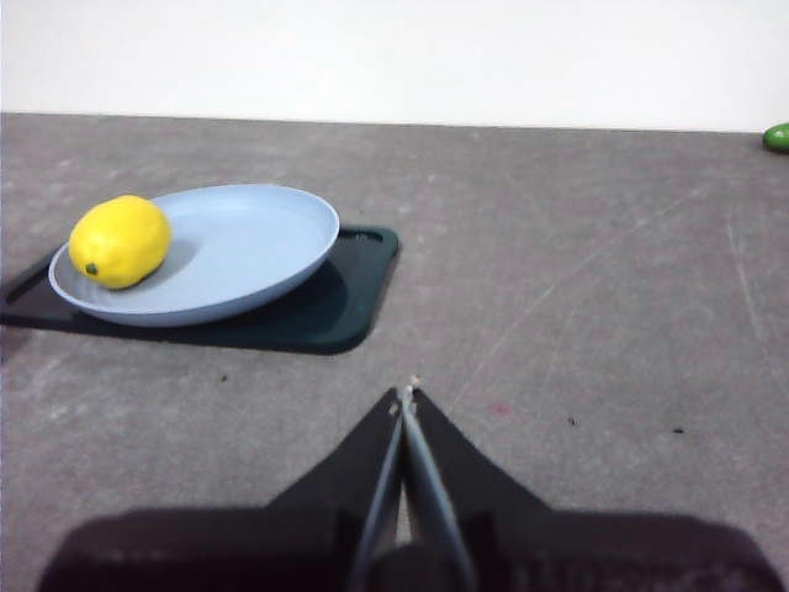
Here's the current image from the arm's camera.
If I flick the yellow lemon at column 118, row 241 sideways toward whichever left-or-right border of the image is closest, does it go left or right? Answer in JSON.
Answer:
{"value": "left"}
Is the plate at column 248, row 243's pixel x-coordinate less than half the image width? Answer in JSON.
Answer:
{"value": "yes"}
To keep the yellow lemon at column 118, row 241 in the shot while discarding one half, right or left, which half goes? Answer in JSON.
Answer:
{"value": "right"}
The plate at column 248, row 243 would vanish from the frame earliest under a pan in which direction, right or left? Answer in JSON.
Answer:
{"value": "right"}
